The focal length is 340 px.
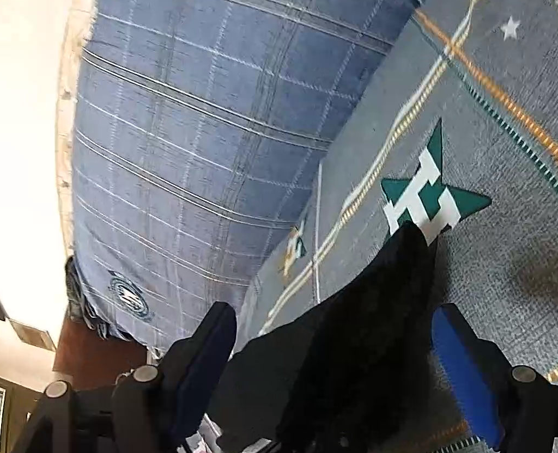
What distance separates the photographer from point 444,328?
0.309 feet

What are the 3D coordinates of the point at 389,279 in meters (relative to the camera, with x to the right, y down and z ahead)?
(0.057, 0.028, 0.166)

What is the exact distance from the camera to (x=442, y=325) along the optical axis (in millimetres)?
95

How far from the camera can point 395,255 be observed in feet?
0.549

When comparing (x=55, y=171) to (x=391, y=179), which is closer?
(x=391, y=179)

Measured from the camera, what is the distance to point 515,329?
0.111 m

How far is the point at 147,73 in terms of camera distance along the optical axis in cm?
41.0

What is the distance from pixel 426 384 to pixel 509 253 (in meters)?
0.085

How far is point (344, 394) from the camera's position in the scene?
0.162 m

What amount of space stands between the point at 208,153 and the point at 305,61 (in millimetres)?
190

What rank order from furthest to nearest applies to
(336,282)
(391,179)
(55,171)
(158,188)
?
1. (55,171)
2. (158,188)
3. (336,282)
4. (391,179)

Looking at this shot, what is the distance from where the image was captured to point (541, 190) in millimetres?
108

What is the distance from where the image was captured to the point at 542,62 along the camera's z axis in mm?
109

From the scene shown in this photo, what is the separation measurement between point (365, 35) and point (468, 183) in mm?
250

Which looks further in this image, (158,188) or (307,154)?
(158,188)

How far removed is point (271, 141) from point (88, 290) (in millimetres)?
732

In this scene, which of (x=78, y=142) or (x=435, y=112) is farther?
(x=78, y=142)

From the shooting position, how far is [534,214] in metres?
0.111

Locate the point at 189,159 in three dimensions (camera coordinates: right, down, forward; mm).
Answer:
(-134, -96, 476)

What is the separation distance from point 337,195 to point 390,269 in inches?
6.74

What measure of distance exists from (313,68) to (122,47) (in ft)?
0.937

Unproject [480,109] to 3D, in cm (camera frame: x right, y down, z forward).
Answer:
(10.8, -6.4, 15.0)

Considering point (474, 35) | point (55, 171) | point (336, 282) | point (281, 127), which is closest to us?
point (474, 35)
